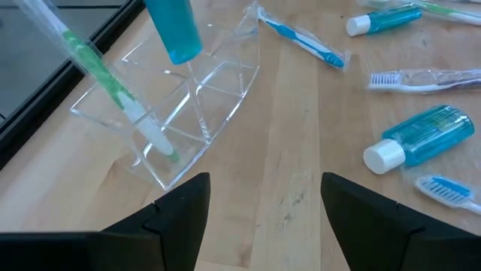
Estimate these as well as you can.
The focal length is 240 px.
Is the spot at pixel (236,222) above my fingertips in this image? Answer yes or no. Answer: No.
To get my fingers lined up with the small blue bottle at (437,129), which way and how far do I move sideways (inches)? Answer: For the small blue bottle at (437,129): 5.7 in right.
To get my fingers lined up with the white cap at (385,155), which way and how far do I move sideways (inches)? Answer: For the white cap at (385,155): 3.8 in right.
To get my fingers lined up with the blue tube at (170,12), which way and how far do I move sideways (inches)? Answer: For the blue tube at (170,12): 2.7 in left.
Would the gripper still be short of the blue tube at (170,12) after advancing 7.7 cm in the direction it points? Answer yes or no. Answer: Yes
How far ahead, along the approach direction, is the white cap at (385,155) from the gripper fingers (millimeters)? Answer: Approx. 71 mm.
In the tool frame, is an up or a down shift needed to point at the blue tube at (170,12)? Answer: For pointing at the blue tube at (170,12), the required vertical shift in the gripper's own frame is up.
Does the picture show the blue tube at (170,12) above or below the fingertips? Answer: The blue tube at (170,12) appears above the fingertips in the picture.
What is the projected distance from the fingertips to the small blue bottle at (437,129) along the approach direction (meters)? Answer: Close to 0.088 m.
